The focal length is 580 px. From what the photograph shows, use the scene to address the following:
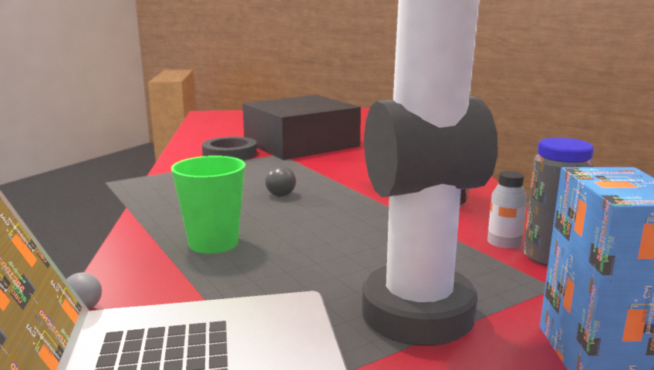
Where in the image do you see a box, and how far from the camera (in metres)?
(302, 126), 1.142 metres

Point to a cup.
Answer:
(210,201)

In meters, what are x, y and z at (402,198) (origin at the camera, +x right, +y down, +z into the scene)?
(0.069, 0.012, 0.533)

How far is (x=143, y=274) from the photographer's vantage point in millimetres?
686

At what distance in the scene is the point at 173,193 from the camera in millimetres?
953

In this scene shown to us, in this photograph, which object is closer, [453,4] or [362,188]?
[453,4]

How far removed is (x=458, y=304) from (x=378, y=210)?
34.3 centimetres

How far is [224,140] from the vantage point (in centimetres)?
120.6

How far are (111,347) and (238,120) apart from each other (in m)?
1.012

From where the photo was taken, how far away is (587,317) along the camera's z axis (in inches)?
18.65

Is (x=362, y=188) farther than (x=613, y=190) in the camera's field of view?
Yes

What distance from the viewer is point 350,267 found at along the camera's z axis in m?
0.702

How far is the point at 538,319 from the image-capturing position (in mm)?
592

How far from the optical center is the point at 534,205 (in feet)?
2.279

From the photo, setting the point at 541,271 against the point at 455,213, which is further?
the point at 541,271

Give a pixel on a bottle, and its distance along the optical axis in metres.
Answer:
(507, 211), 0.739 metres

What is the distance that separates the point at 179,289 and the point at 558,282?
15.58 inches

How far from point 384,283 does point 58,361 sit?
30.5 cm

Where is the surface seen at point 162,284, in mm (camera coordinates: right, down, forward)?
(-187, 113, 662)

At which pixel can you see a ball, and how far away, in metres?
(280, 180), 0.912 metres

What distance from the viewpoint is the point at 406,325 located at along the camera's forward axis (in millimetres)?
539
